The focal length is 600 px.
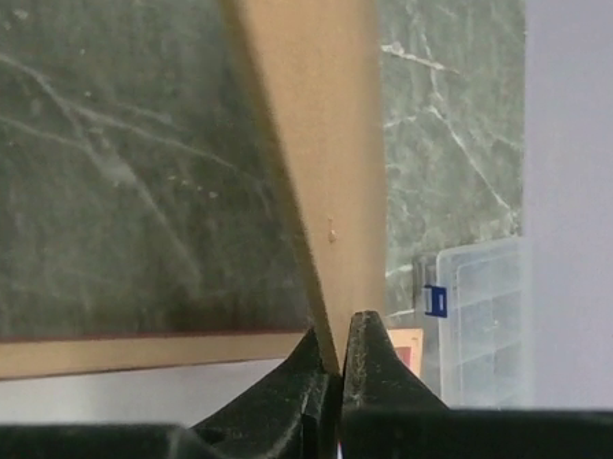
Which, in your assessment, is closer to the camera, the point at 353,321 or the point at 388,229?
the point at 353,321

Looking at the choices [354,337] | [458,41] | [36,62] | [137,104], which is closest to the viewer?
[354,337]

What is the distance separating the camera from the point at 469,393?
1.715 feet

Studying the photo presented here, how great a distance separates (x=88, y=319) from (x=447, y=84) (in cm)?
37.3

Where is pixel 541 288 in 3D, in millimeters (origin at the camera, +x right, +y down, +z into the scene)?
(257, 64, 625)

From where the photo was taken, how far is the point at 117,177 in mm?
361

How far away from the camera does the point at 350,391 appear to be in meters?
0.090

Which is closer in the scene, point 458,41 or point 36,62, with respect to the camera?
point 36,62

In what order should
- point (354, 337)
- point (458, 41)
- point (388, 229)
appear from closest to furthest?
point (354, 337) → point (388, 229) → point (458, 41)

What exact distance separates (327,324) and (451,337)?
41.5 centimetres

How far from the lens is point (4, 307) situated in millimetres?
326

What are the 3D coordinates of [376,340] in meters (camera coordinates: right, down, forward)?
(0.014, 0.022, 0.116)

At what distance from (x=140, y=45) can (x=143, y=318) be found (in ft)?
0.536

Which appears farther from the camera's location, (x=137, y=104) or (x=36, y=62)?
(x=137, y=104)

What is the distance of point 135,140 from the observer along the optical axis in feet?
1.204

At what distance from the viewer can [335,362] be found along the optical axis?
0.347 feet

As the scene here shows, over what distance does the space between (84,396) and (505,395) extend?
385 mm

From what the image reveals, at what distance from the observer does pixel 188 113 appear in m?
0.389

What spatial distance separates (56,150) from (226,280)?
0.432 ft

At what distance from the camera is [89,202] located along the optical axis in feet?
1.155

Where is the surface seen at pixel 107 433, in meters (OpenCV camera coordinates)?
(-0.011, 0.011, 0.034)

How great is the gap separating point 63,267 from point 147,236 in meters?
0.051

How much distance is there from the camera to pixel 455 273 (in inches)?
19.92
